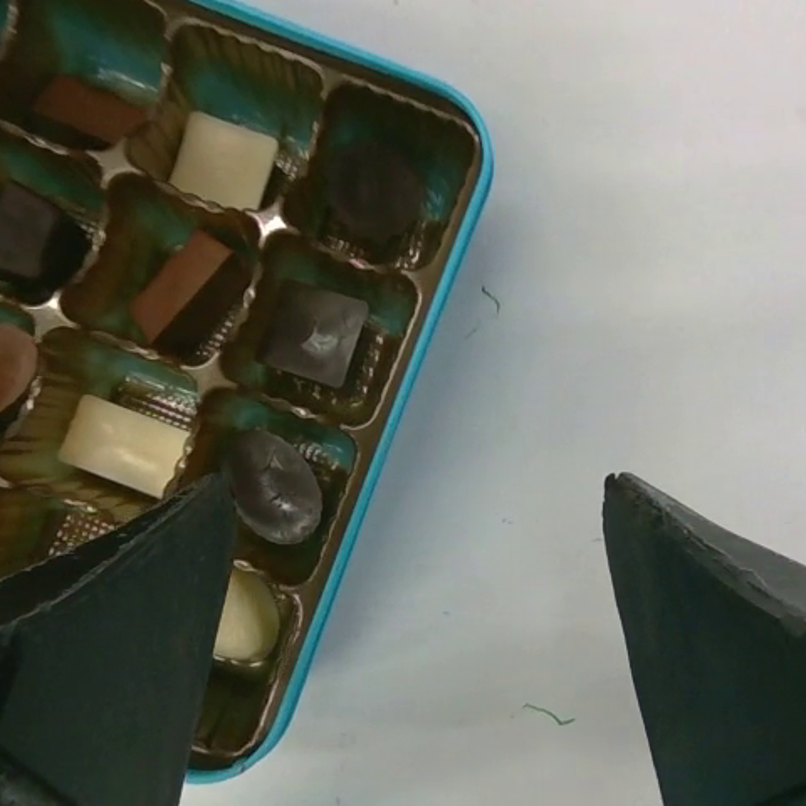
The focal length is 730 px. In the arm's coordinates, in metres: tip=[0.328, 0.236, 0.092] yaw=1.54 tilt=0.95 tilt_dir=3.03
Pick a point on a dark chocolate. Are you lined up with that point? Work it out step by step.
Dark chocolate: at (371, 177)
Going straight down, the gripper lands at: (392, 474)
Error right in the picture ≈ -0.008 m
Error up in the picture ≈ 0.083 m
Picture right, in the arm's axes = (cos(yaw), sin(yaw)) = (cos(1.54), sin(1.54)) = (0.031, 1.000)
Picture up, in the arm's axes = (-sin(yaw), cos(yaw)) = (-1.000, 0.031)
Move = error right × picture right + error up × picture up = -0.008 × (0.031, 1.000) + 0.083 × (-1.000, 0.031) = (-0.083, -0.005) m
Target = tip + move = (0.328, 0.236) + (-0.083, -0.005) = (0.245, 0.231) m
Distance to move = √((-0.083)² + (-0.005)²) = 0.083 m
Lined up (within 0.02 m)? 0.083 ≥ 0.02, so no
